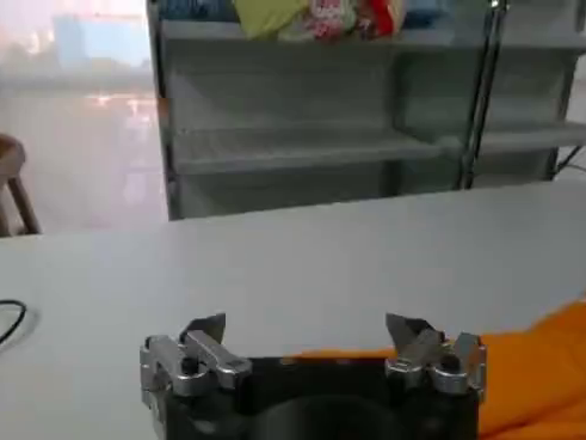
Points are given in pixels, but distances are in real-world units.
1. Kindly provide the distance between the point at (23, 304) and the point at (135, 291).
The distance is about 0.104 metres.
2. Next: depth of the point at (472, 274) minus depth of the point at (23, 304).
About 0.104 metres.
3. The point at (540, 115) vs the point at (272, 66): is the first one nearer the camera? Yes or no?
No
4. quick q: the point at (61, 389) farther from cam than the point at (278, 110)? Yes or no?
No
5. Is the separation between the point at (135, 291) and the camera under 0.6 metres? Yes or no?
Yes
6. distance the point at (272, 66) and the point at (61, 389)
Roughly 1.338 metres.
